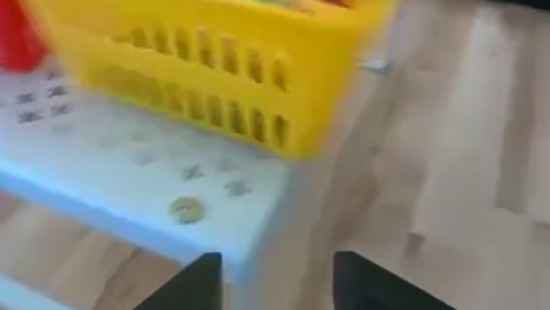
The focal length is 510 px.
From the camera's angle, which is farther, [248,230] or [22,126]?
[22,126]

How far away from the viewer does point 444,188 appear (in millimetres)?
346

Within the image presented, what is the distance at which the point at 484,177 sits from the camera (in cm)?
35.5

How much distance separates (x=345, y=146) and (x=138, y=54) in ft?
0.787

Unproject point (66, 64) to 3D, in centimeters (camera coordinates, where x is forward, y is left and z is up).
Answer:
(16.8, 7.1, 3.0)

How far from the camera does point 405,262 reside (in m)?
0.302

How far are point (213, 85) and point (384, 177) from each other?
22.4cm

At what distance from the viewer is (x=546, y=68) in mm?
452

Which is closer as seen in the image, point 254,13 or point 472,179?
point 254,13

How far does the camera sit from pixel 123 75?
0.161 meters

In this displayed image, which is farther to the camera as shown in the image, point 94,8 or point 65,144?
point 65,144

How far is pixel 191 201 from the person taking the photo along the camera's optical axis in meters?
0.147

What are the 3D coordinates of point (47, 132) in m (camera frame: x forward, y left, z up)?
(0.164, 0.076, 0.008)

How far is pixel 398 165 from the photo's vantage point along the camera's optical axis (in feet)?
1.178

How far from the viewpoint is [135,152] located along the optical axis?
0.525 ft

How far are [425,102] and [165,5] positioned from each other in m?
0.318

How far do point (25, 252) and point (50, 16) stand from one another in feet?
0.623

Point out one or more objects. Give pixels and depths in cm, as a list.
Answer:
- white shelf (58, 152): 15.8 cm
